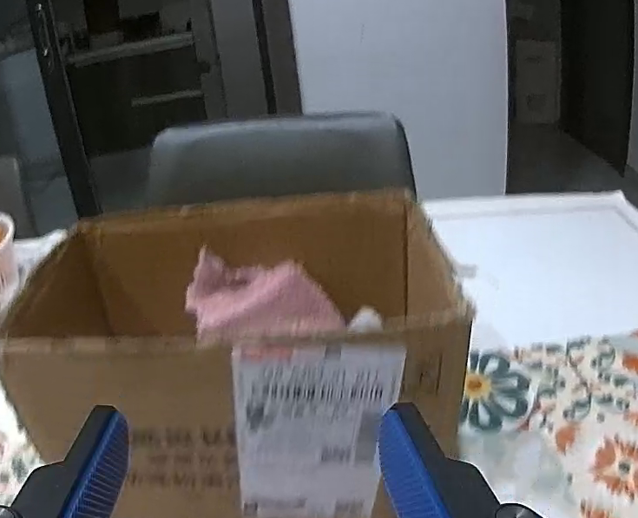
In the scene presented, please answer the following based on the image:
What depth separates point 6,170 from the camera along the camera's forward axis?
2.376 ft

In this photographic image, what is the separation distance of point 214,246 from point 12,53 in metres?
1.54

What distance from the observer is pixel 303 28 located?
4.320 ft

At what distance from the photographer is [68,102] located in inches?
58.82

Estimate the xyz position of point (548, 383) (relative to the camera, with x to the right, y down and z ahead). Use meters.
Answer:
(0.180, 0.094, 0.382)

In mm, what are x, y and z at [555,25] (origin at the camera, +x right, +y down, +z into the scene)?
(1603, -1532, 3070)

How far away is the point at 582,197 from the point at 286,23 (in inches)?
37.12

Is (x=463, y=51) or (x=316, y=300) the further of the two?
(x=463, y=51)

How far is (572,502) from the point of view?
286mm

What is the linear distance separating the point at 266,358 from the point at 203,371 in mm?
29

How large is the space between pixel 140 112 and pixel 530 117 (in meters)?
2.59

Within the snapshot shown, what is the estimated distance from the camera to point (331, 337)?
0.21 meters

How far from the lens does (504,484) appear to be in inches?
12.08

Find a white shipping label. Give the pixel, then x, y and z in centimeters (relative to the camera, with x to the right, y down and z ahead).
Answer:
(314, 430), at (-0.1, 8.0, 24.2)

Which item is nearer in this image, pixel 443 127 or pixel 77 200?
pixel 443 127

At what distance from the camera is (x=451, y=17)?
129.4cm

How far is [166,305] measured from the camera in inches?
14.78

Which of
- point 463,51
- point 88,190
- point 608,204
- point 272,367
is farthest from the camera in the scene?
point 88,190
